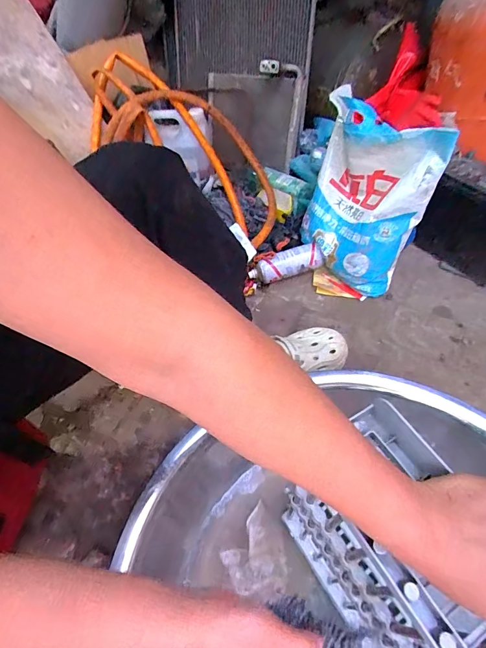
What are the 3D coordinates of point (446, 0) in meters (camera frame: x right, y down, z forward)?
(0.425, -0.676, 0.770)

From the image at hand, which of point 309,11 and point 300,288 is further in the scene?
point 309,11

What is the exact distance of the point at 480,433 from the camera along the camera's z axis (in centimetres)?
51.4

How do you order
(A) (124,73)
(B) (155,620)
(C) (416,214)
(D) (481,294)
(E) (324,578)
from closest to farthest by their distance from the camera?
(B) (155,620) < (E) (324,578) < (C) (416,214) < (D) (481,294) < (A) (124,73)

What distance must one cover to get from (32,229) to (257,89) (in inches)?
43.09

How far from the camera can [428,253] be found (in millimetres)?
957

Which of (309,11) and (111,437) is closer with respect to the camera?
(111,437)

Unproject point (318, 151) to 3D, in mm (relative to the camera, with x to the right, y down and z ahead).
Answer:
(203, -463, 990)

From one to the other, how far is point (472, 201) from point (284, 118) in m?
0.57

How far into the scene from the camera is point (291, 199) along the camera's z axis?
1009 millimetres

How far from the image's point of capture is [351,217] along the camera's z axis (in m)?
0.84

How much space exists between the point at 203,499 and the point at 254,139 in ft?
3.30

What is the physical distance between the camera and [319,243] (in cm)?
87.8

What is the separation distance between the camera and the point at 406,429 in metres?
0.32

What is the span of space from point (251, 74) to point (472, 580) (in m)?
1.19

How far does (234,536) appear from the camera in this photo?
1.895ft

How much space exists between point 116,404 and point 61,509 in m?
0.20

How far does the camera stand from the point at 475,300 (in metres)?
0.86

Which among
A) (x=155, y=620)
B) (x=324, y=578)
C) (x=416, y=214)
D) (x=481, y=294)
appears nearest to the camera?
(x=155, y=620)

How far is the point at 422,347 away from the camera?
30.90 inches

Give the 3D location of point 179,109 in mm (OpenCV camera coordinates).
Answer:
(-161, -546, 938)

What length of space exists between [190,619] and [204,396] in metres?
0.24

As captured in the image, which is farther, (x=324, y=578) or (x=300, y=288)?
(x=300, y=288)
